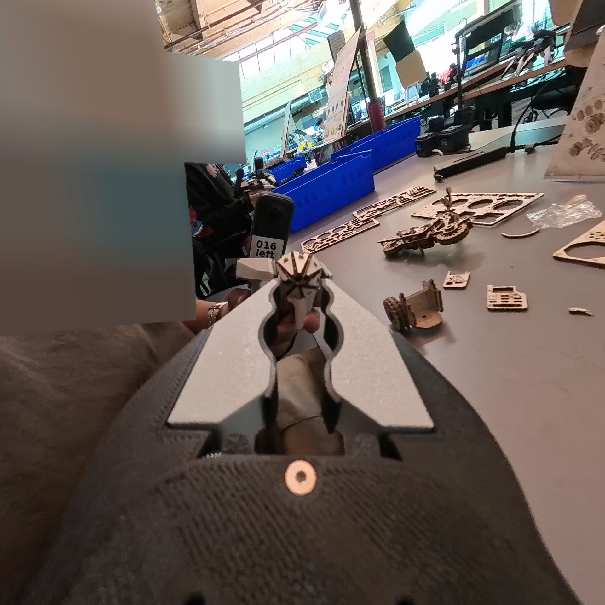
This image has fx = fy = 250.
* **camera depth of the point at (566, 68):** 148.1 centimeters
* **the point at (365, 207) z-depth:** 64.6 centimeters
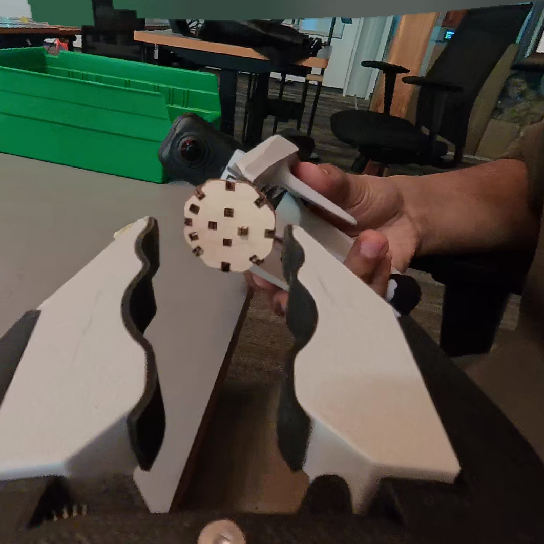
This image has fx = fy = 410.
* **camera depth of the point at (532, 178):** 34.1 centimeters
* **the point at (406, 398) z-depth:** 7.7 centimeters
